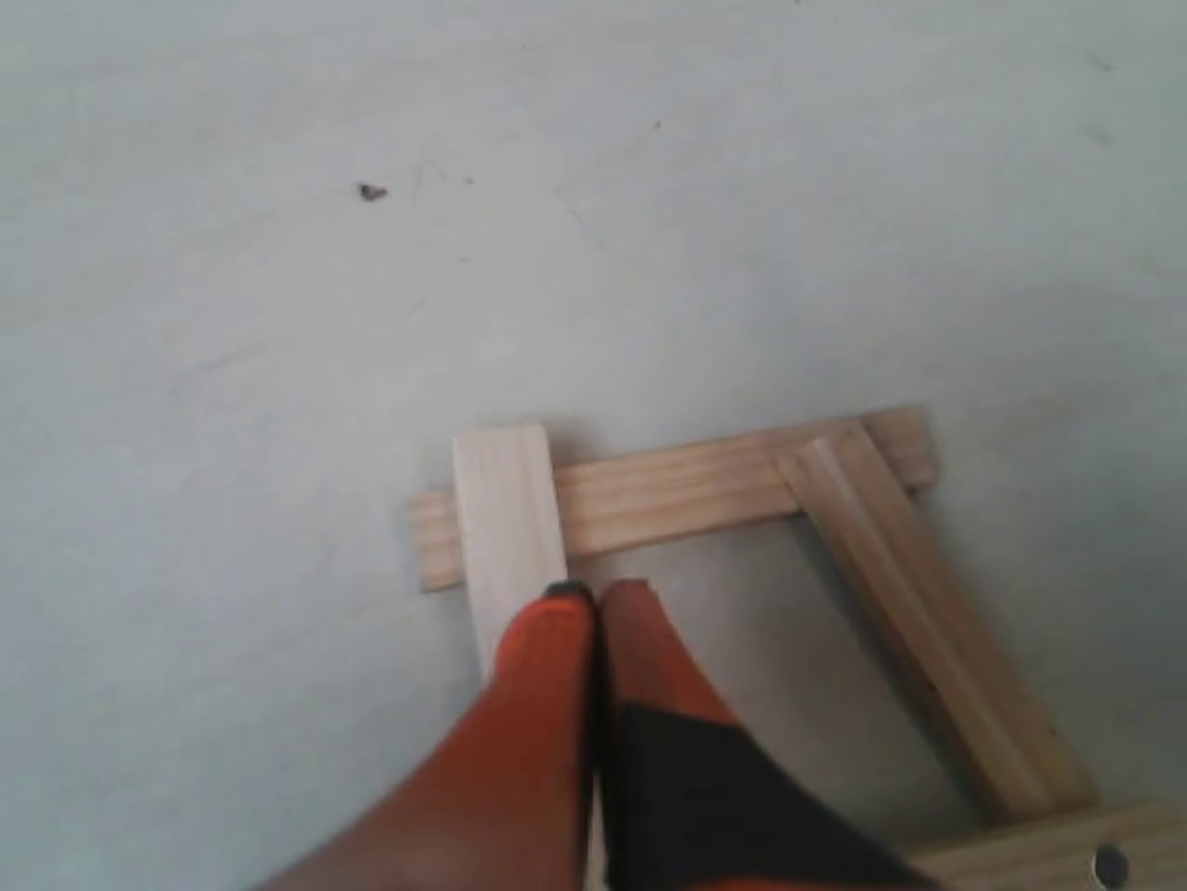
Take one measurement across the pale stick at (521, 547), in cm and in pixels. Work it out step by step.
True span ~ 1.8 cm
Edges: (463, 556), (562, 542)
Span in pixels = sqrt((562 - 463)**2 + (556 - 542)**2) = 100 px
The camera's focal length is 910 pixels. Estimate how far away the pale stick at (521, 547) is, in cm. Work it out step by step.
Depth = focal length * true span / span in pixels = 910 * 1.8 / 100 = 16.4 cm
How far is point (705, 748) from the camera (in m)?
0.078
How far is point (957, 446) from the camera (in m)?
0.203
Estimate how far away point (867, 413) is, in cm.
19.9
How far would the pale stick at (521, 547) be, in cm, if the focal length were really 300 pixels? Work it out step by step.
Depth = focal length * true span / span in pixels = 300 * 1.8 / 100 = 5.4 cm
